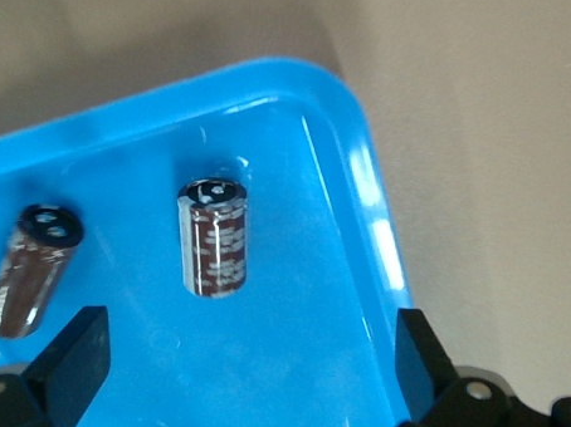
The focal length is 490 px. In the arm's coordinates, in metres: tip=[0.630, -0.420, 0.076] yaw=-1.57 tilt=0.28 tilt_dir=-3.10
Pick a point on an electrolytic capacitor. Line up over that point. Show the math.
Electrolytic capacitor: at (214, 236)
Spot straight below the gripper: (259, 222)
Gap right in the image: about -0.018 m
Gap up in the image: about 0.007 m, ignoring height (the point only appears below the landing spot because of the viewpoint)
Image right, in the arm's axes = (cos(yaw), sin(yaw)) = (cos(-1.57), sin(-1.57)) = (0.001, -1.000)
Image up, in the arm's axes = (-sin(yaw), cos(yaw)) = (1.000, 0.001)
Move = gap right * image right + gap up * image up = -0.018 * (0.001, -1.000) + 0.007 * (1.000, 0.001) = (0.007, 0.018) m
New position = tip + move = (0.630, -0.420) + (0.007, 0.018) = (0.637, -0.402) m
Length of the move = sqrt(0.007^2 + 0.018^2) = 0.019 m
Lined up already (within 0.02 m)? 0.019 < 0.02, so yes
